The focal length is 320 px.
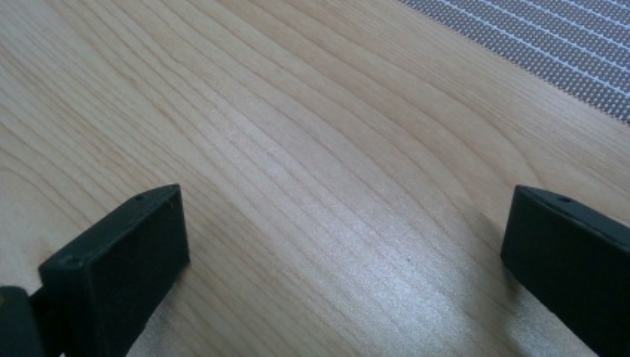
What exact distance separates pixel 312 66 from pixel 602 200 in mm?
110

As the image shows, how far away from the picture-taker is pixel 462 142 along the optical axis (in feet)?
0.372

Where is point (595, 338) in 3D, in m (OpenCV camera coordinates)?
(0.054, 0.031, 0.062)

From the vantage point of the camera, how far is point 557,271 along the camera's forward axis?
6.8cm

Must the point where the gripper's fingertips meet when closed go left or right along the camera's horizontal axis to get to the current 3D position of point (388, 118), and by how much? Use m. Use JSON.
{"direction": "right", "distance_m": 0.018}

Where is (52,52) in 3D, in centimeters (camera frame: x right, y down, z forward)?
(-10.9, -5.2, 13.4)

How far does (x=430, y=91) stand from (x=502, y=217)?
0.053 metres

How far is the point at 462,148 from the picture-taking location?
0.369ft

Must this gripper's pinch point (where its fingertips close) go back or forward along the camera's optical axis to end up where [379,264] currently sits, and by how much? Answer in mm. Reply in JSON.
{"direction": "back", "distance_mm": 17}

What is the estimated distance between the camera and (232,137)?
0.115m

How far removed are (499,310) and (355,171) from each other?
57 millimetres

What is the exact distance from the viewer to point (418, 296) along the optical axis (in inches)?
3.58

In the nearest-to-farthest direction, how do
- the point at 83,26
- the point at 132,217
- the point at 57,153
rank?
the point at 132,217 → the point at 57,153 → the point at 83,26

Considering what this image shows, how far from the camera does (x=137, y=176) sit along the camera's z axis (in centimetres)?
10.8

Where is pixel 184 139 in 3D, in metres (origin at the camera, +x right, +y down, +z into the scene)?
(-0.046, -0.014, 0.115)

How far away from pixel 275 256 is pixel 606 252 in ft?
0.248

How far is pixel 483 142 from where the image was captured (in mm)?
113

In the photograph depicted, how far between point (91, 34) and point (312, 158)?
0.374 ft

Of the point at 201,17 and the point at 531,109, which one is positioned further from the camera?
the point at 201,17

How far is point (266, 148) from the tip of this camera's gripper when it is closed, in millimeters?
31

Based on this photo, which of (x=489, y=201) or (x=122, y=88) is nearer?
(x=489, y=201)

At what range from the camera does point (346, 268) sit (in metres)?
0.094

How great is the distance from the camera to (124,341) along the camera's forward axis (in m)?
0.060

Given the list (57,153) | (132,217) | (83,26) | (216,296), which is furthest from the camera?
(83,26)

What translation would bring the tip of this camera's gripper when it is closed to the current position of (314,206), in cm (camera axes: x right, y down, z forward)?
(-0.9, 0.2, -0.9)

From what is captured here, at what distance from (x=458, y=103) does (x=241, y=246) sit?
0.093 meters
